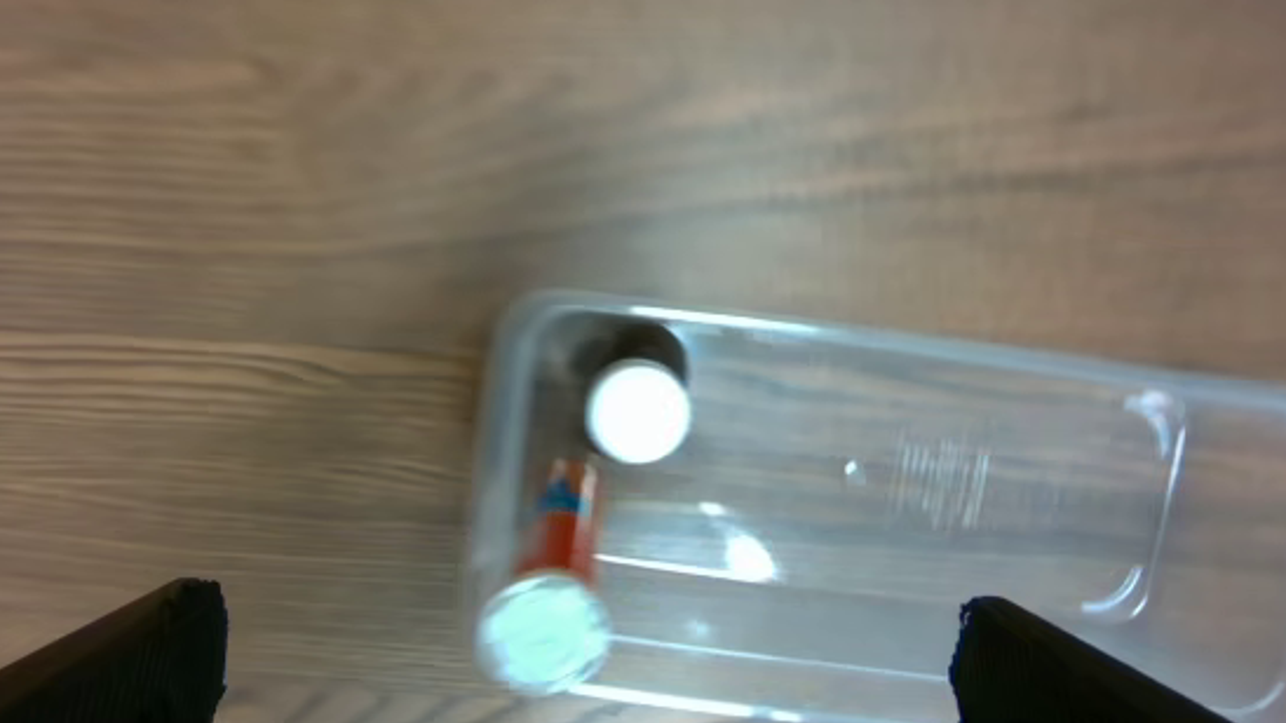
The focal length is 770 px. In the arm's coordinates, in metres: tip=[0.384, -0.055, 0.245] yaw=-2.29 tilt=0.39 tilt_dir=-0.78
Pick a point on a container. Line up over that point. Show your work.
Container: pixel (904, 473)
Spot straight below the gripper: (571, 393)
Gap right in the picture ≈ 0.152 m
Gap up in the picture ≈ -0.036 m
Picture right, in the arm's axes = (cos(yaw), sin(yaw)) = (cos(-2.29), sin(-2.29)) = (-0.659, -0.752)
Picture up, in the arm's axes = (-sin(yaw), cos(yaw)) = (0.752, -0.659)
Move = gap right × picture right + gap up × picture up = 0.152 × (-0.659, -0.752) + (-0.036) × (0.752, -0.659) = (-0.127, -0.091) m
New position = tip + move = (0.384, -0.055) + (-0.127, -0.091) = (0.257, -0.146) m
Distance to move = √((-0.127)² + (-0.091)²) = 0.156 m
Lined up before the move (within 0.02 m)? 0.156 ≥ 0.02, so no
